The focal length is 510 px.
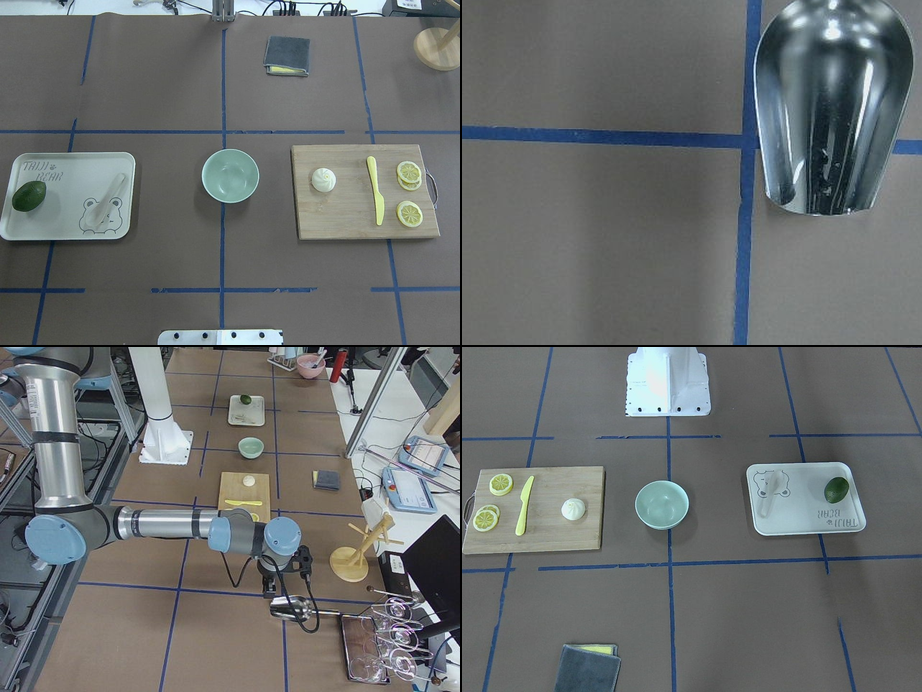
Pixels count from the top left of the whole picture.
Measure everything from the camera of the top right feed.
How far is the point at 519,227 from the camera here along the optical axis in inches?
15.13

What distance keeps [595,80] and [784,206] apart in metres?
0.164

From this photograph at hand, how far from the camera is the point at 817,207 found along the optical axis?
33.5cm

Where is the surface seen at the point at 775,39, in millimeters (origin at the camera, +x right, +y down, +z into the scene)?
(52, -82, 308)

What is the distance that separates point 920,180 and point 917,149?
21 millimetres

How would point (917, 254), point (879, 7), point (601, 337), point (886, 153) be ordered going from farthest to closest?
point (601, 337) → point (917, 254) → point (886, 153) → point (879, 7)

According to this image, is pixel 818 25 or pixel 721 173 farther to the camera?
pixel 721 173

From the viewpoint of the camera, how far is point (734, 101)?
35.7cm

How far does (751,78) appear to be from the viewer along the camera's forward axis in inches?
13.96

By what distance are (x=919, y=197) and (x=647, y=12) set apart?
23.0 centimetres

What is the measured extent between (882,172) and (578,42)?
9.10 inches

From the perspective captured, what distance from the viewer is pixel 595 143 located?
373 millimetres

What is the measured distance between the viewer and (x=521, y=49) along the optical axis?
1.242 ft

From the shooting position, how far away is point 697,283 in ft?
1.200

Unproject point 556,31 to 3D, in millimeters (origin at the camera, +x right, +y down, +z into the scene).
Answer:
(-99, -104, 374)

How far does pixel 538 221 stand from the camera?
1.253 feet

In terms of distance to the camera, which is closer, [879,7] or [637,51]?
[879,7]
